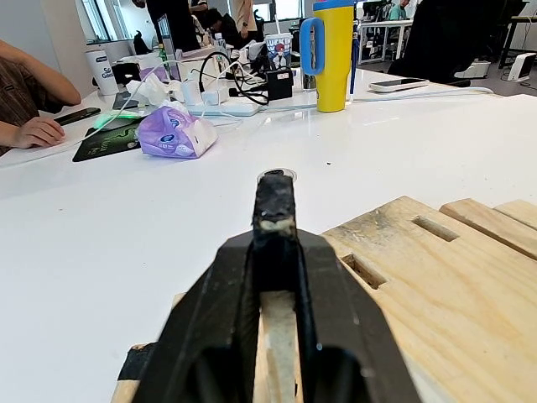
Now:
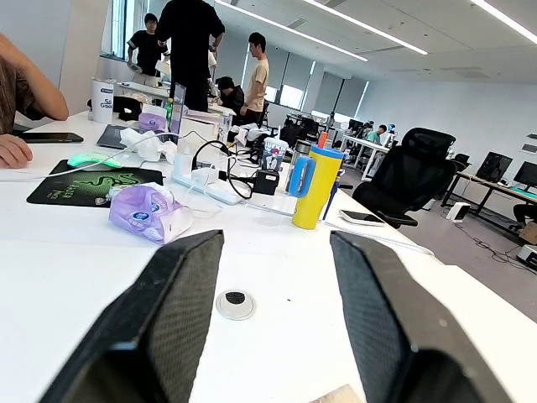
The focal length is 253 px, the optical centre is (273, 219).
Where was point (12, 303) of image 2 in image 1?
[87, 219]
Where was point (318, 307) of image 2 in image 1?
[362, 162]
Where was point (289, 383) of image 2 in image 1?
[344, 215]
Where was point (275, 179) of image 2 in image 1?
[288, 76]
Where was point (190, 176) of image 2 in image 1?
[202, 103]
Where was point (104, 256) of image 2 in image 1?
[149, 176]
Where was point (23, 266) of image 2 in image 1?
[87, 197]
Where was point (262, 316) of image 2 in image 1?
[305, 180]
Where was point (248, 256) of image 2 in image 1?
[279, 145]
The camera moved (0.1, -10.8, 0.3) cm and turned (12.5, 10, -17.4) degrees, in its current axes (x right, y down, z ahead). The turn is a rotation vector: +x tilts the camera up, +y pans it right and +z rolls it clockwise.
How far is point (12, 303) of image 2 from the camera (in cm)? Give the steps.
In image 1: (87, 219)
Lens distortion: small
With the camera's turn undone = (87, 219) rotated by (-12.5, -10, 17.4) degrees = (11, 206)
Shift in y = 206 - 303 = -97 px
Pixels from centre = 206 - 219 = -13 px
Depth = (focal length * move down - pixels from centre * move ahead) / shift = (253 * (-10.8) - (-13) * 0.3) / (-97) = (-2732.4 - (-3.9)) / (-97) = -2728.5 / (-97) = 28.1 cm
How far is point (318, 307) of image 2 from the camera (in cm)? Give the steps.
In image 1: (362, 162)
Lens distortion: small
With the camera's turn undone = (362, 162) rotated by (-12.5, -10, 17.4) degrees = (318, 240)
Shift in y = 240 - 307 = -67 px
Pixels from centre = 240 - 219 = 21 px
Depth = (focal length * move down - pixels from centre * move ahead) / shift = (253 * (-10.8) - 21 * 0.3) / (-67) = (-2732.4 - 6.3) / (-67) = -2738.7 / (-67) = 40.9 cm
